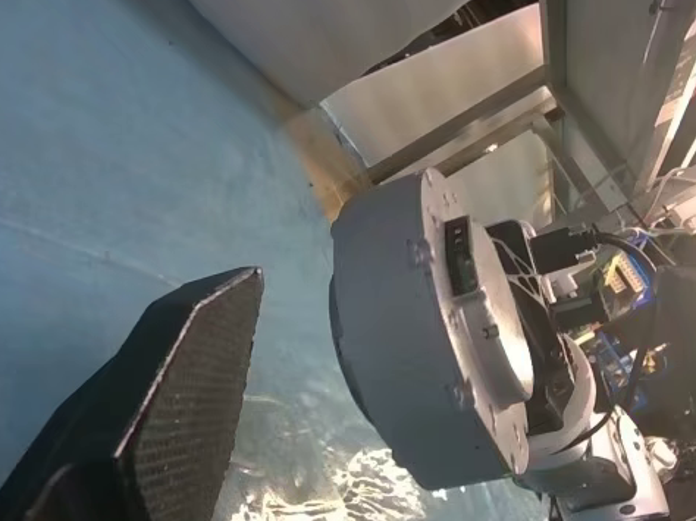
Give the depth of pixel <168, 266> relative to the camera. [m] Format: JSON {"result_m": 0.313}
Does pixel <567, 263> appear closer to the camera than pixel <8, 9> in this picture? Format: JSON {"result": true}
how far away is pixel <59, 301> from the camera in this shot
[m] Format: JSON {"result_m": 0.230}
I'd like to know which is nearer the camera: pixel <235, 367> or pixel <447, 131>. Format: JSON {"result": "pixel <235, 367>"}
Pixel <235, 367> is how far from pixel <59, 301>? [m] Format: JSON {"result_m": 0.163}
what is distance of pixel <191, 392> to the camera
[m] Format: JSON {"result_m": 0.076}
